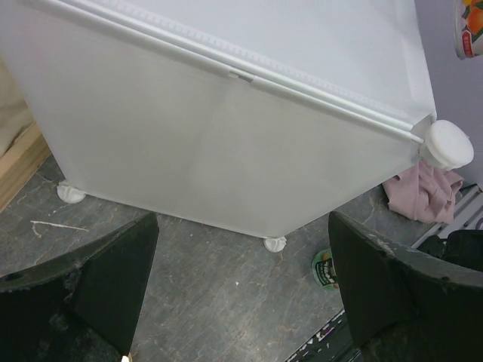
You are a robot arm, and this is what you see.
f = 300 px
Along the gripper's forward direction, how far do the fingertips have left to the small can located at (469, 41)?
~14.4 centimeters.
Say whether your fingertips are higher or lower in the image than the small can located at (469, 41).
Lower.
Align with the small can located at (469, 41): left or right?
Right.
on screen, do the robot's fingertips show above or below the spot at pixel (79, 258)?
Above.
